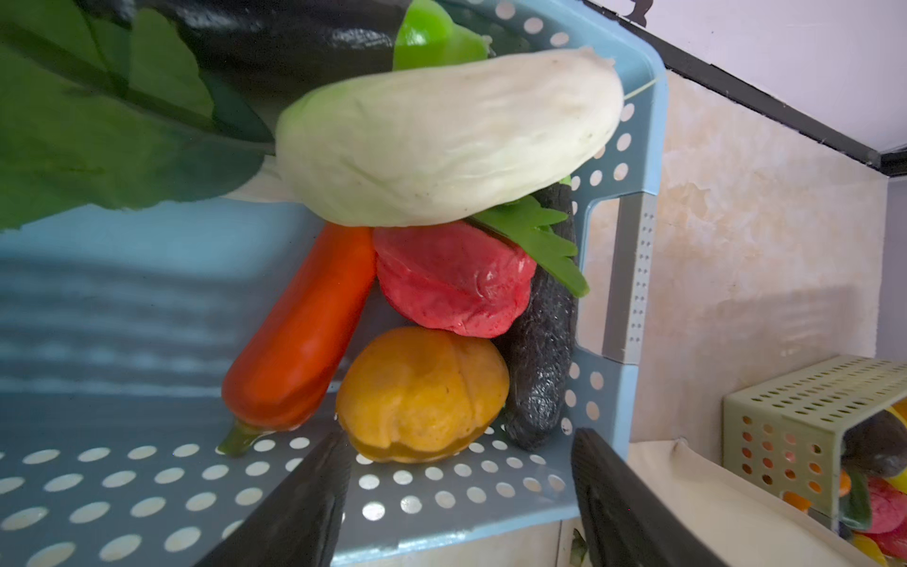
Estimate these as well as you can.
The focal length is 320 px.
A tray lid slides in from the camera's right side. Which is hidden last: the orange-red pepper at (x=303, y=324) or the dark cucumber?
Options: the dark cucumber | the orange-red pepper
the orange-red pepper
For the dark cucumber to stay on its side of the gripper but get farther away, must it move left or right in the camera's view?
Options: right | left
right
